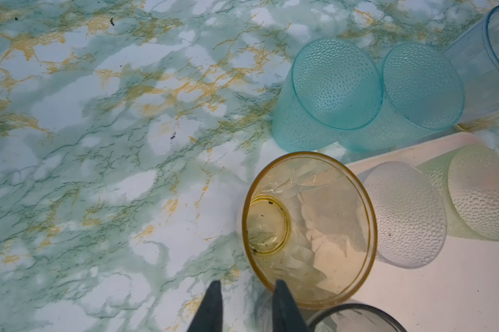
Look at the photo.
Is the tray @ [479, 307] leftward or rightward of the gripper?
right

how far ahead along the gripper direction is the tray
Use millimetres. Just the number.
122

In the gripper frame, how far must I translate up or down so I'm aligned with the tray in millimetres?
down by 201

